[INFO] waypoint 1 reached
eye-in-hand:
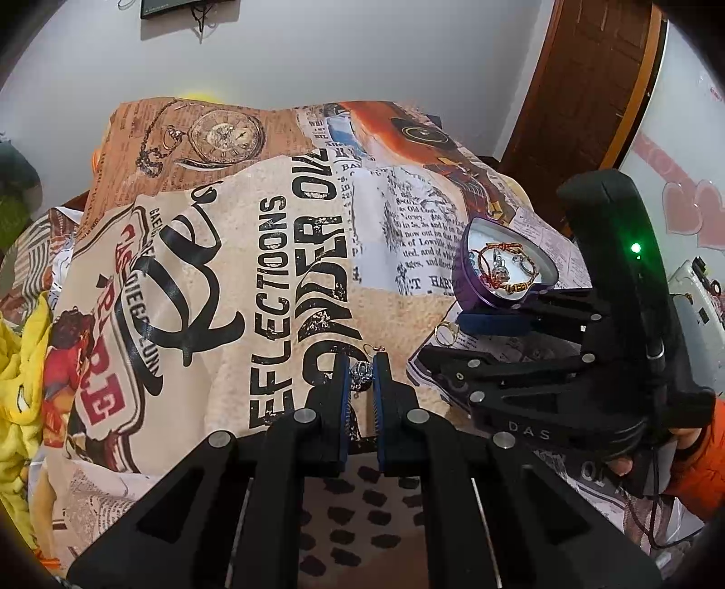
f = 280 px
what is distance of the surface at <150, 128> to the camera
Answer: About 292 millimetres
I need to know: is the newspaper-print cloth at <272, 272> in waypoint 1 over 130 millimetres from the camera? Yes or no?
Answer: Yes
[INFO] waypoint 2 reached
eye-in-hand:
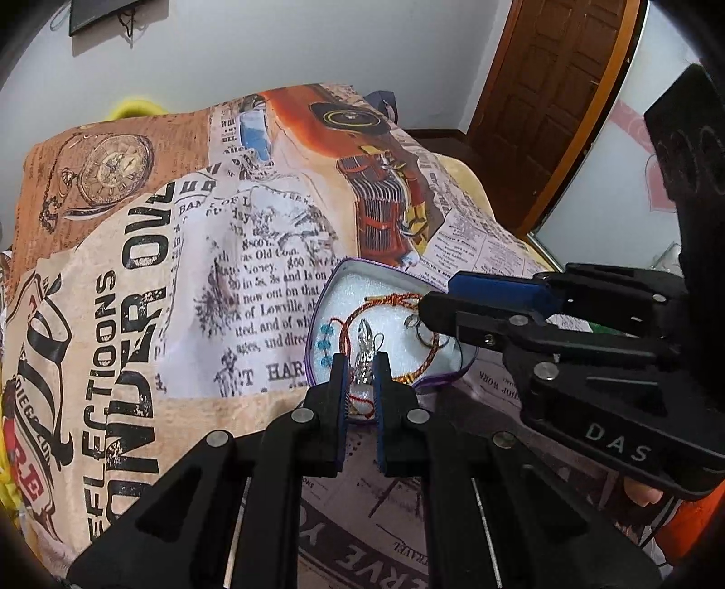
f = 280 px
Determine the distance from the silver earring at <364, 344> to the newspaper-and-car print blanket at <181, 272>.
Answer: About 128 millimetres
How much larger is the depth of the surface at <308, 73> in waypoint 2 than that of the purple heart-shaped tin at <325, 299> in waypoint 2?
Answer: About 802 millimetres
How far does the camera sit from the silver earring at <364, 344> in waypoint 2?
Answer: About 156 millimetres
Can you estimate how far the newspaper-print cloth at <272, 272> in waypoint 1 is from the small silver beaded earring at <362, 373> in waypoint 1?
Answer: About 101 millimetres
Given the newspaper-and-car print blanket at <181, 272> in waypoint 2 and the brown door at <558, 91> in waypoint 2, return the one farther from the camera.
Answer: The brown door
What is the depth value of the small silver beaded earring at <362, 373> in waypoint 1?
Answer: About 133 millimetres
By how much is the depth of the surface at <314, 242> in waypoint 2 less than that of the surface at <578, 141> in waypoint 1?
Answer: 983 millimetres
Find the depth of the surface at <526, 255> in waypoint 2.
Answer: About 257 millimetres
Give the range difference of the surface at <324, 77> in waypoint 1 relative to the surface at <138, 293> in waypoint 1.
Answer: About 839 millimetres
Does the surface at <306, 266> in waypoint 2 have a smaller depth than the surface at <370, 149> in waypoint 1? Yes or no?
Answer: Yes
